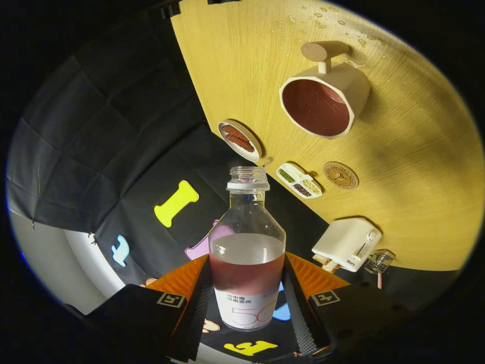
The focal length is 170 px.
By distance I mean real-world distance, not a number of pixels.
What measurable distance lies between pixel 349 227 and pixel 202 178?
0.75 m

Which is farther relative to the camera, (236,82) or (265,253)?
(236,82)

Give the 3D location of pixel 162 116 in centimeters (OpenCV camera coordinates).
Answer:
(-49.2, -46.2, 85.7)

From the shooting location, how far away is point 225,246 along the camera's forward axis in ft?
0.35

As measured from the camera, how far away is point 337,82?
0.09 meters

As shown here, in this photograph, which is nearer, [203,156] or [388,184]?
[388,184]

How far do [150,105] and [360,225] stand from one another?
3.710 feet

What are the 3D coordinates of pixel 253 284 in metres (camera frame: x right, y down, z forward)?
(0.007, 0.084, 0.097)

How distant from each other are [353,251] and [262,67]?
52.8cm

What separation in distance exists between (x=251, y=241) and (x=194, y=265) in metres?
0.06

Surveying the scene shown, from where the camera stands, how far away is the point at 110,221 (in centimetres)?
94.5

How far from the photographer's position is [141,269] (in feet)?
2.53

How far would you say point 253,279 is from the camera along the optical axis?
97 millimetres

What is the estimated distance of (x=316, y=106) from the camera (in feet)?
0.52

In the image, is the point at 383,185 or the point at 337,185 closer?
the point at 383,185

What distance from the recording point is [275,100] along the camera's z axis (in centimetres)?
32.0

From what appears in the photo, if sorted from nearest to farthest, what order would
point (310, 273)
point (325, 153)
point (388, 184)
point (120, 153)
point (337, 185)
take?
point (310, 273)
point (388, 184)
point (325, 153)
point (337, 185)
point (120, 153)

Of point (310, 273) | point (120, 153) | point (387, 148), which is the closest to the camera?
point (310, 273)

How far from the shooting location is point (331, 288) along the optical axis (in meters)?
0.07

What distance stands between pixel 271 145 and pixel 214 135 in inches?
23.65

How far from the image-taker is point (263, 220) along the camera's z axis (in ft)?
0.38

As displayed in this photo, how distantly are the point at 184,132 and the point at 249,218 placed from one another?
1.10m

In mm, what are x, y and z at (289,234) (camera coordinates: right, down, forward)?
(212, 276, 699)
